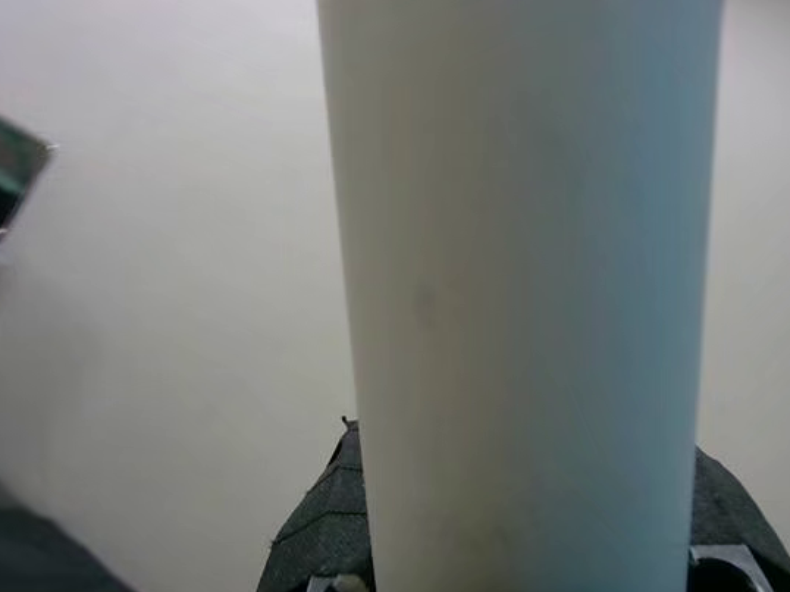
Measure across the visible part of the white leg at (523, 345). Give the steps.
Real size ≈ 3.6 cm
Endpoints: (353, 345), (701, 345)
Size in pixels = 701 - 353 = 348 px
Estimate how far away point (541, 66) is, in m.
0.050
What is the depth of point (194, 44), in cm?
79.2
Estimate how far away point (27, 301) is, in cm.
79.6
